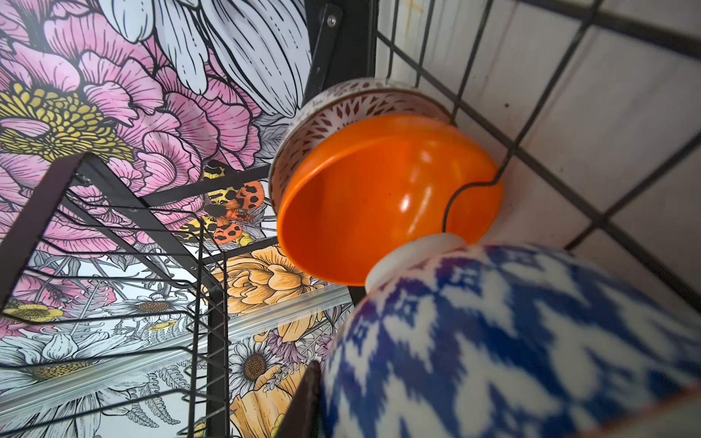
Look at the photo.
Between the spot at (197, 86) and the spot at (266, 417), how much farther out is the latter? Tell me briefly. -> The spot at (266, 417) is 29.8 cm farther back.
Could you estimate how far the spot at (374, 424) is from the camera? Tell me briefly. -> I'd say 5.2 cm.
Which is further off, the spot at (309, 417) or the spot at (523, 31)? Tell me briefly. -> It would be the spot at (523, 31).
